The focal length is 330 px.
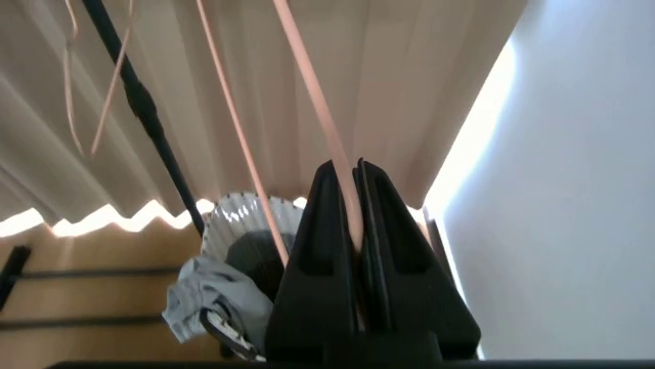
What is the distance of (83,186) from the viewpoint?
1027mm

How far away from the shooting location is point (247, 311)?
2.029ft

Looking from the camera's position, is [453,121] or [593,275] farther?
[453,121]

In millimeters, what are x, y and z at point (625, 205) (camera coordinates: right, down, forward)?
(490, 33, 531)

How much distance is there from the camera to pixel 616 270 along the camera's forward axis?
55.0cm

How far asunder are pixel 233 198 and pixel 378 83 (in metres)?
0.491

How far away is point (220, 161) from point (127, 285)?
0.476 metres

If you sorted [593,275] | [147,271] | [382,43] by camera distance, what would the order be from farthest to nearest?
1. [147,271]
2. [382,43]
3. [593,275]

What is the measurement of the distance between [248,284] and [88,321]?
64.7 centimetres

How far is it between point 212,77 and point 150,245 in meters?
0.622

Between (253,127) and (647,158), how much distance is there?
845mm

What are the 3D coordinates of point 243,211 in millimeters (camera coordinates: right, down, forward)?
(-205, 66, 819)

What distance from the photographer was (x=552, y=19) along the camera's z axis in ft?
2.101

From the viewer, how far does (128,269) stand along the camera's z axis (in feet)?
3.399

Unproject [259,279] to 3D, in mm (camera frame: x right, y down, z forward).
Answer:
(-181, 256, 899)

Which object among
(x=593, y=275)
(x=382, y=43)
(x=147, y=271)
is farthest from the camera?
(x=147, y=271)

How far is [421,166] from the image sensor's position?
1.105 metres

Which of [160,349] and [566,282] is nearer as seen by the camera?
[566,282]

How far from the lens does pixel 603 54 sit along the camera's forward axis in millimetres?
554

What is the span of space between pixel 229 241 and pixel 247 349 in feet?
1.036

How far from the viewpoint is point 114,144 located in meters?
0.914

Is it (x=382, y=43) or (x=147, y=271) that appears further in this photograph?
(x=147, y=271)

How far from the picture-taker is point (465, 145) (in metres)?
0.948
